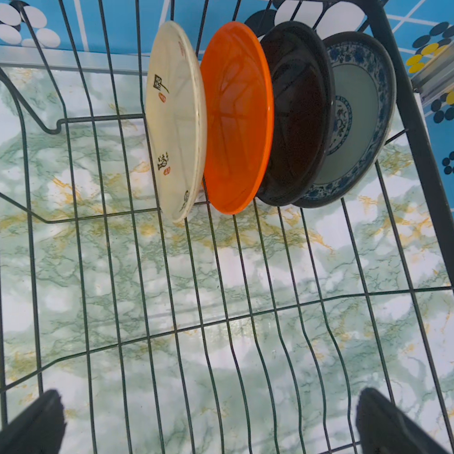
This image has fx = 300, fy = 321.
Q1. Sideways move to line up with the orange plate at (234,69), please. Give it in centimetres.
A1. Right: 2.5 centimetres.

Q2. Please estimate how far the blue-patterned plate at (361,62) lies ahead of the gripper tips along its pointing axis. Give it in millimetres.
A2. ~234 millimetres.

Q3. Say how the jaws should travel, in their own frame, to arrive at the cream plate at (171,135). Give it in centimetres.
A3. Left: 3.2 centimetres / up: 3.7 centimetres / forward: 24.2 centimetres.

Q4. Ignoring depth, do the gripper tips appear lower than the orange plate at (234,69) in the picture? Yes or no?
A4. Yes.

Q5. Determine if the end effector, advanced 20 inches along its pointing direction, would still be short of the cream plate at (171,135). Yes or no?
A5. No.

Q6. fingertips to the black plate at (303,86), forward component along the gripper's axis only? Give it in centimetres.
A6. ~22.1 centimetres.

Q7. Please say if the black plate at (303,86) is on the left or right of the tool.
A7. Right.

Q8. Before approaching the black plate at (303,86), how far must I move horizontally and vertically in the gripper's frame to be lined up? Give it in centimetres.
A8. Right: 8.4 centimetres / up: 7.8 centimetres.

